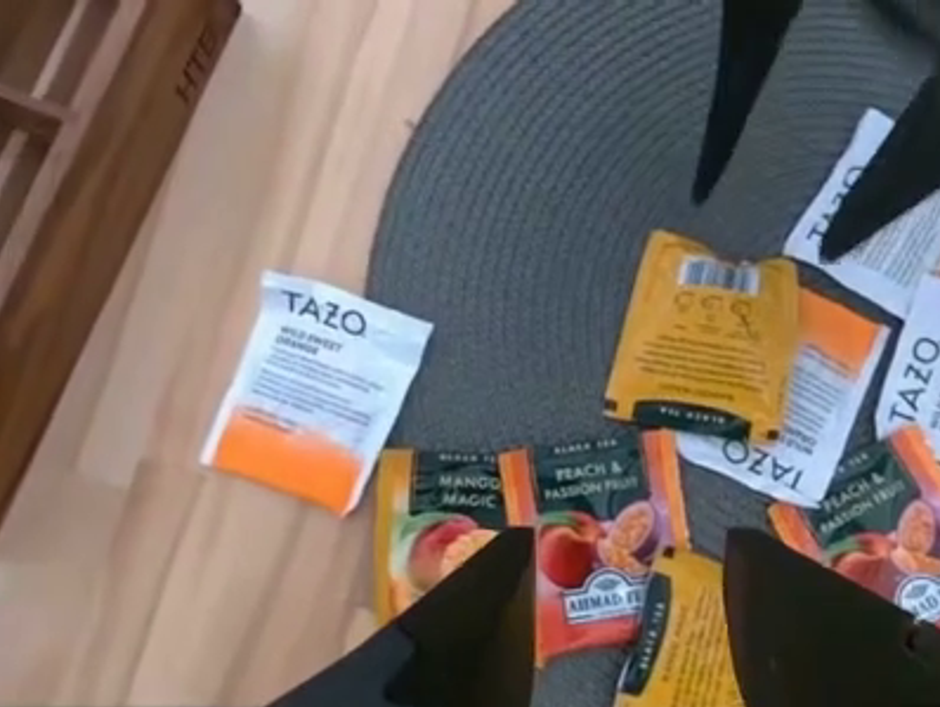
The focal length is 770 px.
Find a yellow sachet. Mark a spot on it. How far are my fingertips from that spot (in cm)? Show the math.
Where the fingertips would meet: at (634, 566), depth: about 11.0 cm
Yellow sachet: at (702, 370), depth: about 28.2 cm
Forward = object depth - fingertip depth = 28.2 - 11.0 = 17.2 cm
Right of the fingertips: about 4.1 cm
Down from the fingertips: about -4.2 cm
Straight-line distance = sqrt(forward^2 + right^2 + down^2) = sqrt(17.2^2 + 4.1^2 + (-4.2)^2) = 18.2 cm
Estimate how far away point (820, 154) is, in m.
0.30
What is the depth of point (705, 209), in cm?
30.0
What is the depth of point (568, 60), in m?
0.31
